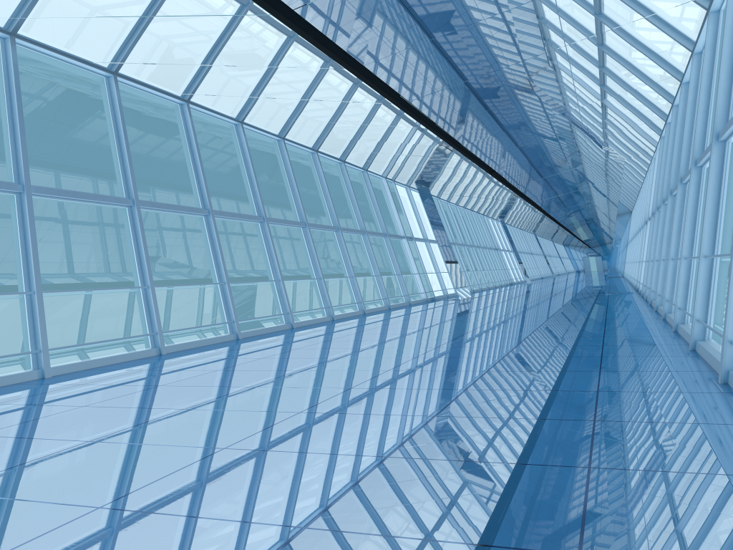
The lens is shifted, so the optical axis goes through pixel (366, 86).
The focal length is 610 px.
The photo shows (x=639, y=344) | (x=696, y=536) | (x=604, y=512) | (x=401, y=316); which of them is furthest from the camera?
(x=401, y=316)

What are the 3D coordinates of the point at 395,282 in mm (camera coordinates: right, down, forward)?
(1730, 11720, 36171)

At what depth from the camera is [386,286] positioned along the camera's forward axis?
35564mm

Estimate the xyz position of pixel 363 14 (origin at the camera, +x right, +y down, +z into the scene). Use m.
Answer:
(-0.03, -0.78, 6.66)

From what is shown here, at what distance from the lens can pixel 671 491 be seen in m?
2.51

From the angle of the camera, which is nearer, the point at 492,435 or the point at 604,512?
the point at 604,512

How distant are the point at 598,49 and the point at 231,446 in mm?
7923

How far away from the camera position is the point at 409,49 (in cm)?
785

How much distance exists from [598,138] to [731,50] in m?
9.51

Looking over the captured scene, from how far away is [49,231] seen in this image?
1845 inches

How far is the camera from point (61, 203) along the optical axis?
47.3m

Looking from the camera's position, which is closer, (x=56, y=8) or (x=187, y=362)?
(x=56, y=8)

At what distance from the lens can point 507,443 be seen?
3.32m

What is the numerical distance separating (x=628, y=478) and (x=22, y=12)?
767 centimetres

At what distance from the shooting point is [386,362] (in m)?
6.73

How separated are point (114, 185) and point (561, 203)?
33758 mm

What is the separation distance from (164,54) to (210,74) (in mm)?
1018

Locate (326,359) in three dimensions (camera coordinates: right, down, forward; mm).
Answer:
(-484, 3265, 7249)

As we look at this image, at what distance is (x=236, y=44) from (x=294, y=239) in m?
30.8

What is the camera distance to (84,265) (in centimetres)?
4504

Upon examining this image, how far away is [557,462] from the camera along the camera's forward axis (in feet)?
9.72

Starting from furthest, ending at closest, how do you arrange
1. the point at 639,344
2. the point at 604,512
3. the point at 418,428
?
1. the point at 639,344
2. the point at 418,428
3. the point at 604,512

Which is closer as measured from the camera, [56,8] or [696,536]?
[696,536]
